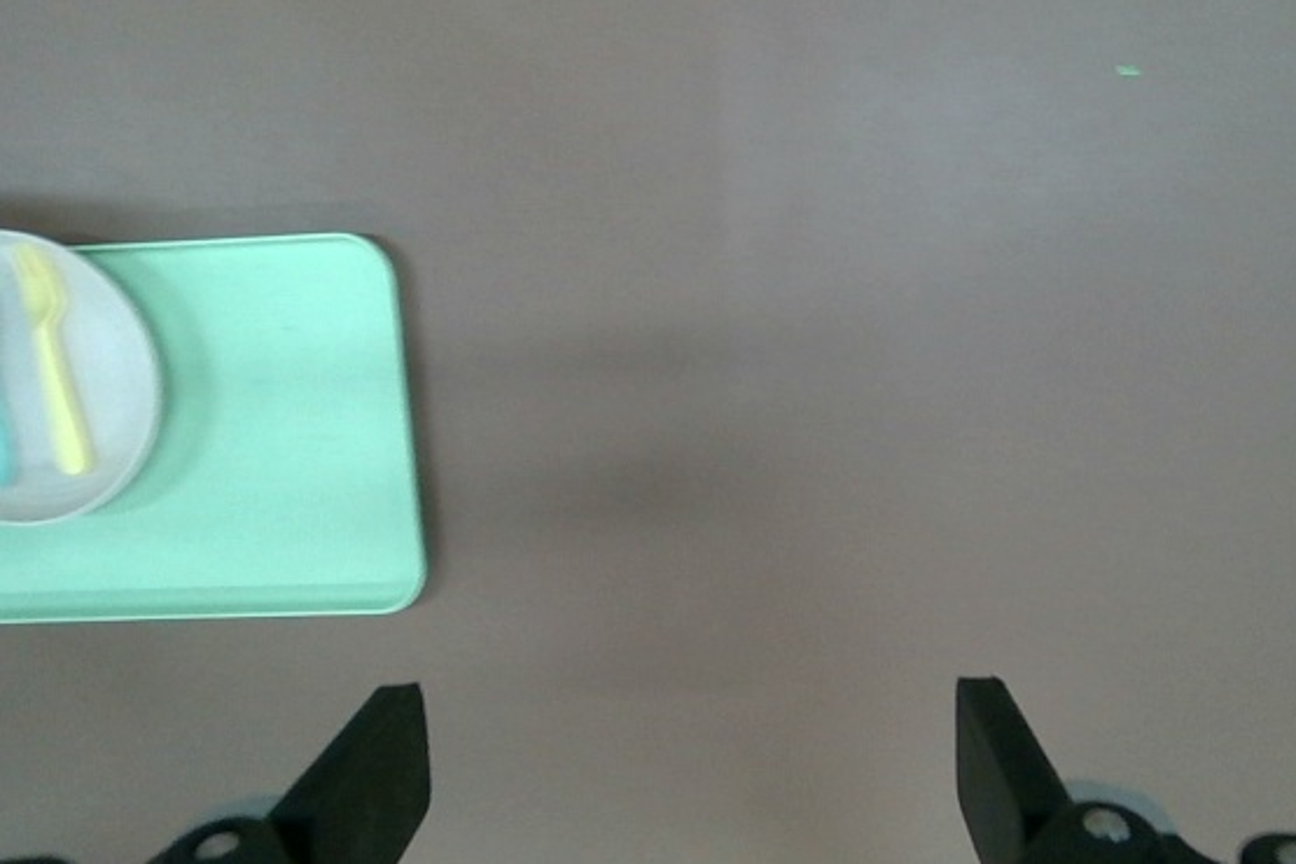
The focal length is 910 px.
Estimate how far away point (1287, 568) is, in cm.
60.3
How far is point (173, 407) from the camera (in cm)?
62.4
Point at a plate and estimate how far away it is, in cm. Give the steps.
Pixel: (103, 421)
Edge pixels: (81, 255), (81, 512)
Size in pixels = 512 - 255 = 257 px
Actual size: about 17.7 cm
Depth = focal length * actual size / size in pixels = 910 * 17.7 / 257 = 62.7 cm
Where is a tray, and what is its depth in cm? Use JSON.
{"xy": [279, 437], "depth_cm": 62.3}
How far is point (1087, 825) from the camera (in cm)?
10.4
